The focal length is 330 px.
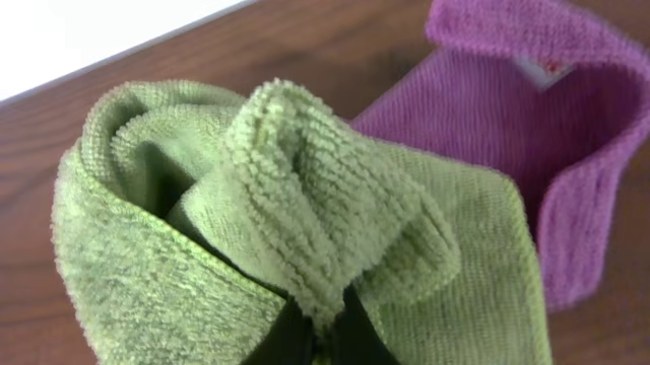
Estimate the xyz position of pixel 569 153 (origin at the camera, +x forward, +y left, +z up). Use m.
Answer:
(0.106, -0.081, 0.009)

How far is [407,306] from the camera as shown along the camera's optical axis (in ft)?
0.291

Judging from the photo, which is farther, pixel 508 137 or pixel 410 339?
pixel 508 137

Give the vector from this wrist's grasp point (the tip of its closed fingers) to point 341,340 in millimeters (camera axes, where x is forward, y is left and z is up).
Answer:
(-30, -4, 3)

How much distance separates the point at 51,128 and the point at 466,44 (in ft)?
0.821

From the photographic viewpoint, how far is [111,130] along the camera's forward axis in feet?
0.345

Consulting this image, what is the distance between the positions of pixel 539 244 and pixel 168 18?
22.8 centimetres

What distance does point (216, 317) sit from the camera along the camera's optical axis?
8.8 centimetres

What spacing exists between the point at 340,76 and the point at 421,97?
0.190 ft

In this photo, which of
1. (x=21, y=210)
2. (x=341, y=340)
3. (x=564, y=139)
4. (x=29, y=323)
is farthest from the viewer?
(x=21, y=210)

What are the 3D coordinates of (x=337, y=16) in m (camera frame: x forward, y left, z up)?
(0.174, -0.008, 0.088)

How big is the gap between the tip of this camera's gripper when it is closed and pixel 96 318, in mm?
67

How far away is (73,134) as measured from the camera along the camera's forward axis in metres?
0.208

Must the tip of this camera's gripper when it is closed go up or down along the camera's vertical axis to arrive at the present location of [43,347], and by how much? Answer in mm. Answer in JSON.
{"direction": "down", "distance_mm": 57}

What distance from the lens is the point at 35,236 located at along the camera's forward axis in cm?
19.8

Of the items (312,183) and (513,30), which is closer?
(312,183)

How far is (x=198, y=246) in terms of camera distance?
92 mm

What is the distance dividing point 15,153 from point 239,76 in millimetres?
168

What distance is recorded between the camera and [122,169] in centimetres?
10.5

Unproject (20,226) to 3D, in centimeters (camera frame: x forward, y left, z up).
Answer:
(20.3, 18.8, -2.8)

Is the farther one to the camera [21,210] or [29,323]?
[21,210]

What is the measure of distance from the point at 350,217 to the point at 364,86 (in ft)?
0.320

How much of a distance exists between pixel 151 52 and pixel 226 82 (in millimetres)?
63

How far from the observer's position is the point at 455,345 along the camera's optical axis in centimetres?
8.7

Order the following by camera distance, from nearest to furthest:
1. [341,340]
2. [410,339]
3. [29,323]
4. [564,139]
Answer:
[341,340] → [410,339] → [564,139] → [29,323]

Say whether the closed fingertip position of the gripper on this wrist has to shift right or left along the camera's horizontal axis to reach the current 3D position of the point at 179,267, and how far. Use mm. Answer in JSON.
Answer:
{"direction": "left", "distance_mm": 40}

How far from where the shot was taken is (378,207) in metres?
0.084
